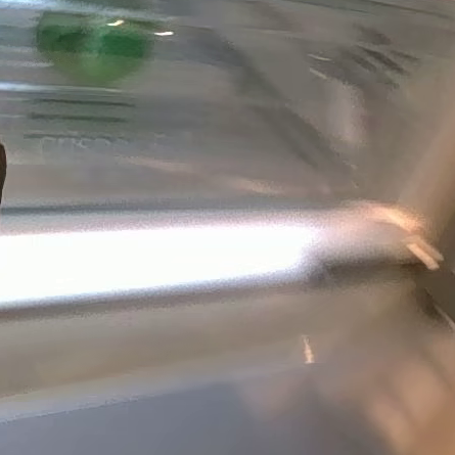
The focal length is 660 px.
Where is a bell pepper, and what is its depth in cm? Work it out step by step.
Position in the image: (91, 45)
Edge pixels: (46, 11), (146, 59)
Apparent span = sqrt((146 - 46)^2 + (59 - 11)^2) = 111 px
Real span ≈ 5.9 cm
Depth = focal length * real span / apparent span = 660 * 5.9 / 111 = 35.1 cm
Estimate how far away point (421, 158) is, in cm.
47.2
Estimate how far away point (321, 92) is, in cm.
42.7
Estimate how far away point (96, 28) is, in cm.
33.3
